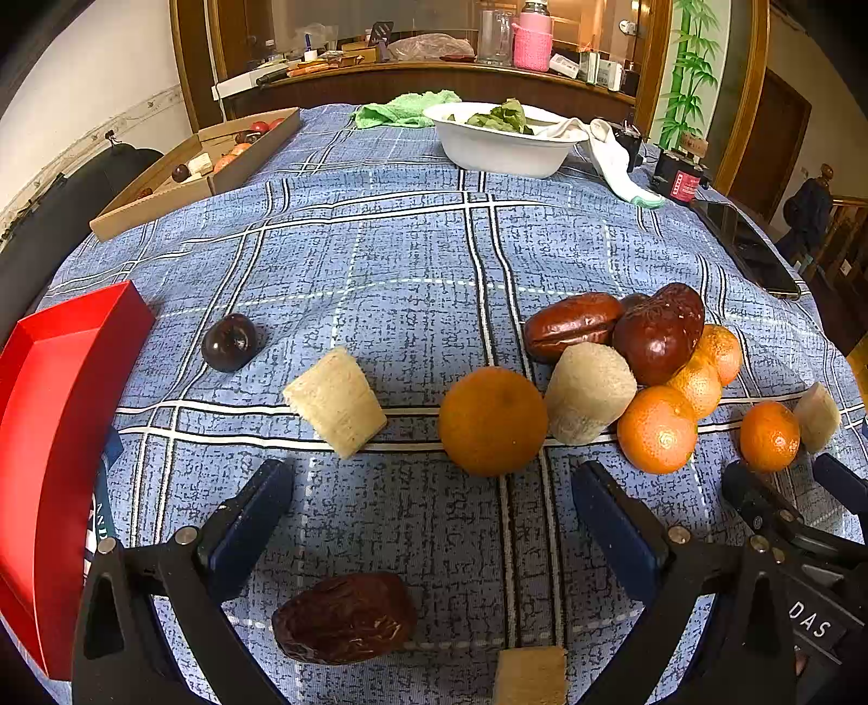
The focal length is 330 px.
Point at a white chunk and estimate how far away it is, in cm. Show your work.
Pixel: (332, 395)
Edge pixels: (309, 368), (370, 437)
Size in pixels = sqrt((370 - 309)^2 + (437 - 368)^2) = 92 px
True size: about 3.0 cm
Distance = focal length * true size / size in pixels = 330 * 3.0 / 92 = 10.8 cm
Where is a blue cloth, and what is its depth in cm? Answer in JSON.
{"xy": [359, 241], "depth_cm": 19.2}
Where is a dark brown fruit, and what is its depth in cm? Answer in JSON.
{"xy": [230, 341], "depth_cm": 12.6}
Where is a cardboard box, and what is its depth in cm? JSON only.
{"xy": [221, 135], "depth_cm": 38.6}
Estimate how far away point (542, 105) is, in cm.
52.2
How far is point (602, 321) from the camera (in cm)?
12.2
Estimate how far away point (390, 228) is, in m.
0.200
